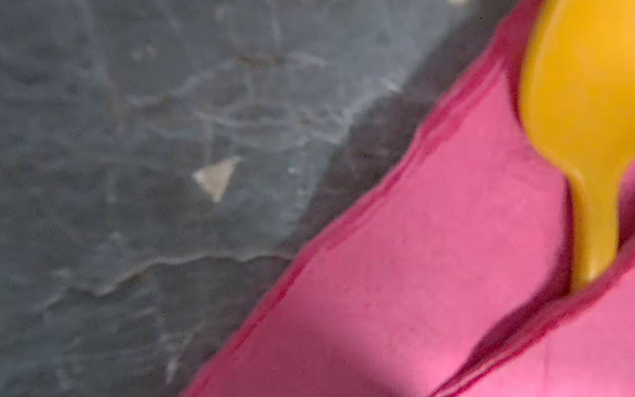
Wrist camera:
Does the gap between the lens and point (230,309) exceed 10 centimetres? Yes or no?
no

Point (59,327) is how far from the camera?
6.9 centimetres

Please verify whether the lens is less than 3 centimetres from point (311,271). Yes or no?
no

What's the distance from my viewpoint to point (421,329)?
7.8 centimetres

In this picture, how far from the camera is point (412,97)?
6.6 centimetres

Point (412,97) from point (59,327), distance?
5.6 centimetres

